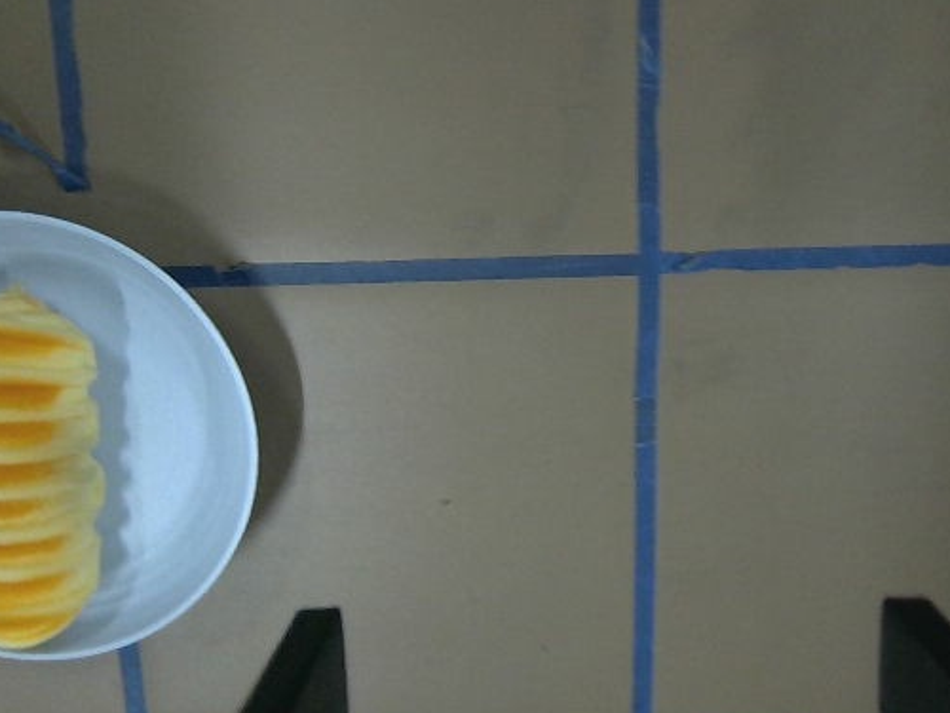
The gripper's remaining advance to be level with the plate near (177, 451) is 24.1 cm.
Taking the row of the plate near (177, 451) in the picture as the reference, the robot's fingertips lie below it.
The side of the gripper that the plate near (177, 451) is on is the left.
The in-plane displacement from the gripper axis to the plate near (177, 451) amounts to 17.9 cm left and 3.6 cm down.
